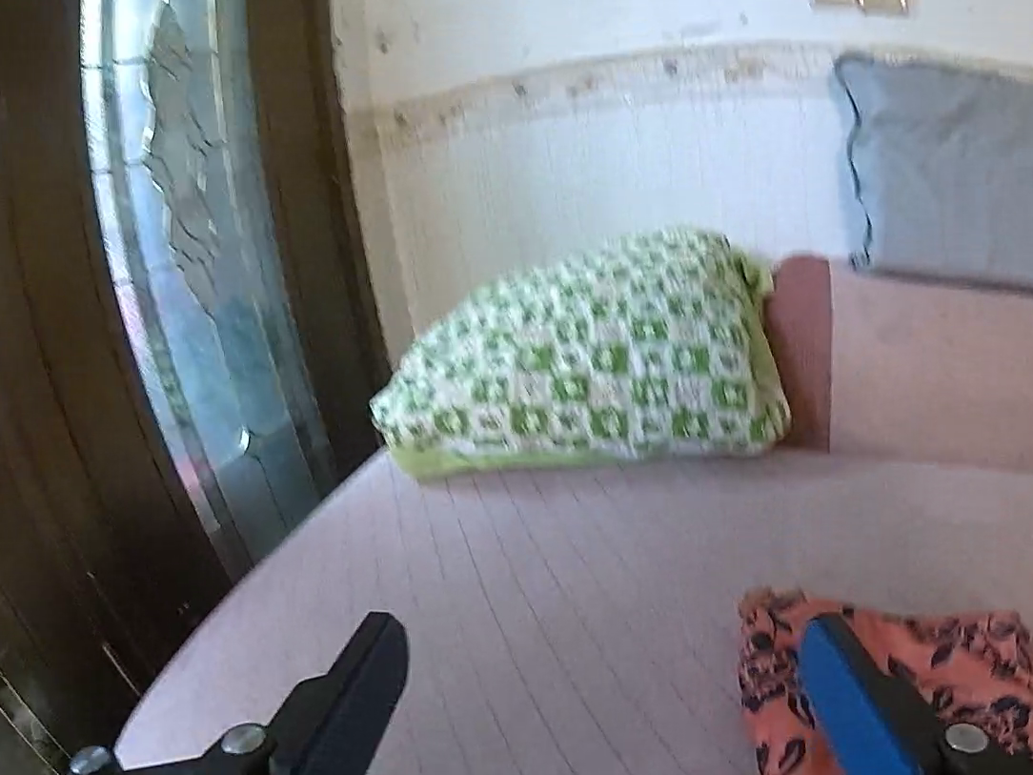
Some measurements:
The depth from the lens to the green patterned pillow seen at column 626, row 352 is 736 millimeters.
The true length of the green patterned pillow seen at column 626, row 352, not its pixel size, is 509 millimeters.
